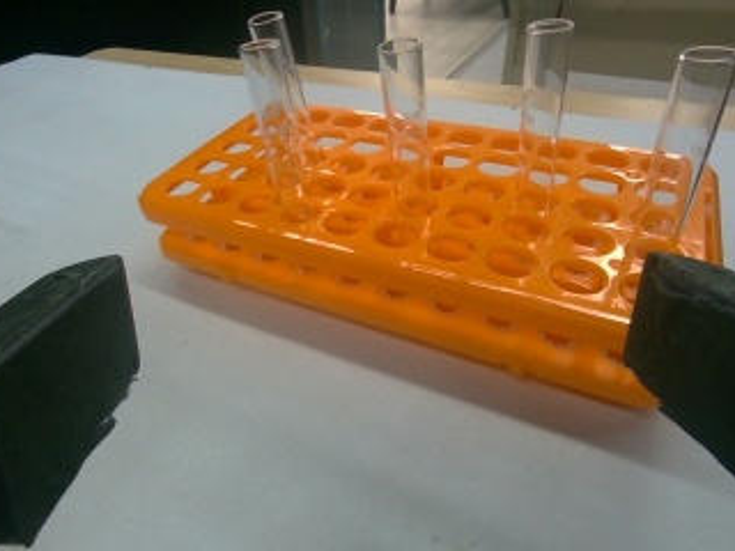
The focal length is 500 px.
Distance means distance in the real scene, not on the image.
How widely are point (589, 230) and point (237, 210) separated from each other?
14.6 centimetres

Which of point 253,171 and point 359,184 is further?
point 253,171

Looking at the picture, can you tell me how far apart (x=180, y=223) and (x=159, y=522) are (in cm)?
12.6

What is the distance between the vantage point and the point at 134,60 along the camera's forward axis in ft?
2.041

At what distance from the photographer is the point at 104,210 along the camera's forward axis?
0.318 m

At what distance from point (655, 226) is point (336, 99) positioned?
0.313 meters

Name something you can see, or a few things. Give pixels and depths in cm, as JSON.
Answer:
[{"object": "orange rack", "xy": [455, 242], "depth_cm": 19.6}]

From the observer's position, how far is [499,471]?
173 millimetres

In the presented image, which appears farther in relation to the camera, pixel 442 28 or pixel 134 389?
pixel 442 28

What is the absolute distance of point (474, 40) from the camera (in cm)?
281.2

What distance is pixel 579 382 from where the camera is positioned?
0.595ft

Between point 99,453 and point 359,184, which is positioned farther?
point 359,184

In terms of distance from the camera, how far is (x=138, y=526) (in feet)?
0.532

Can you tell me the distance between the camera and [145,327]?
0.235 metres

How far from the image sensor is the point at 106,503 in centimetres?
16.9

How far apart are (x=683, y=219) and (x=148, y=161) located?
1.118 ft

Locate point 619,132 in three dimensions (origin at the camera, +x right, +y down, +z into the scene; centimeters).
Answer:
(18.0, -10.3, 36.5)

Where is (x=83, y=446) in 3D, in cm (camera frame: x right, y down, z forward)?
(-4.0, 2.4, 6.9)
